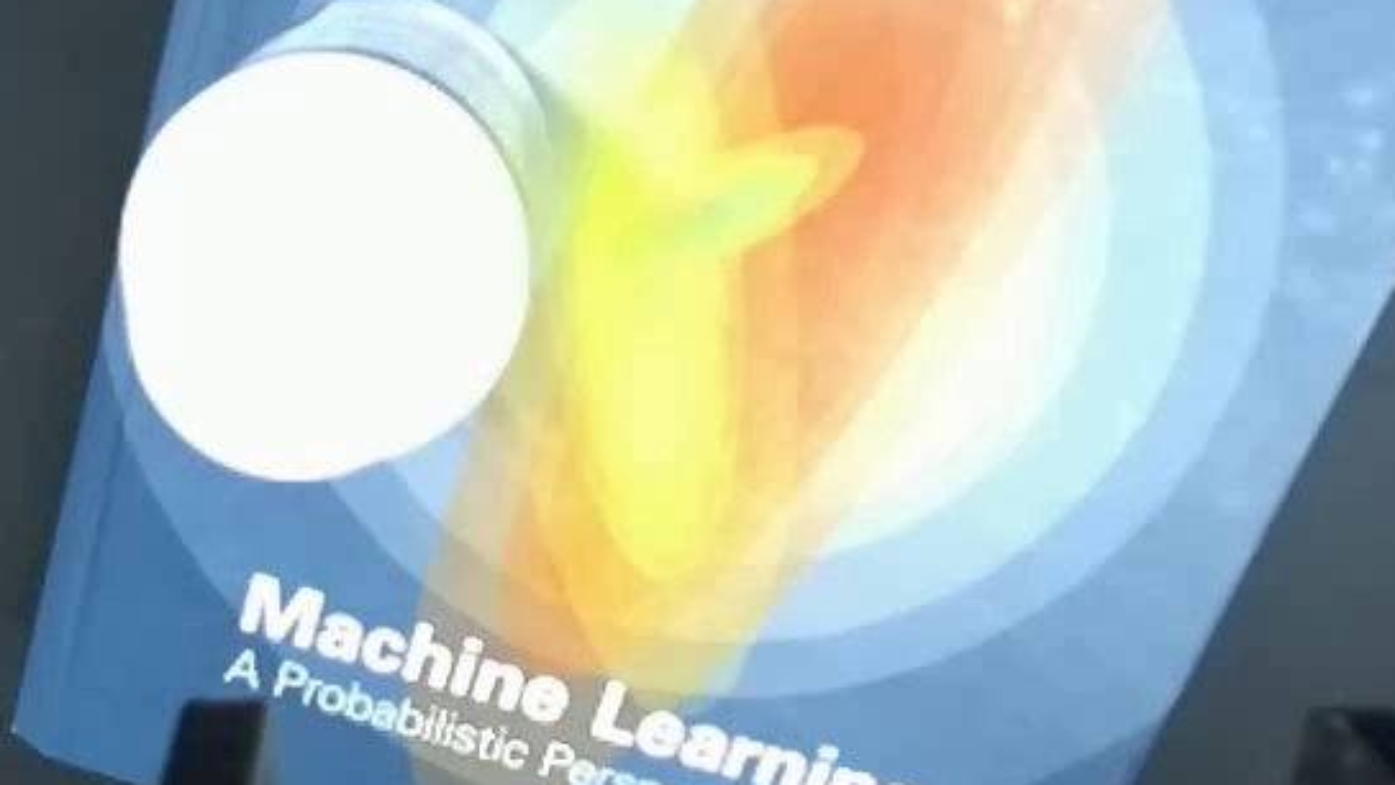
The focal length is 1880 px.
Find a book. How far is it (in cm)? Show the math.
Position in the image: (844, 34)
Edge pixels: (156, 85), (1309, 444)
Size in pixels = √((1309 − 156)² + (444 − 85)²) = 1208 px
Physical size ≈ 21.2 cm
Depth = focal length × physical size ÷ size in pixels = 1880 × 21.2 ÷ 1208 = 33.0 cm
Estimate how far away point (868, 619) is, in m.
0.353
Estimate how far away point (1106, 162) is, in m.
0.316
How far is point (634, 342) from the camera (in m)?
0.337
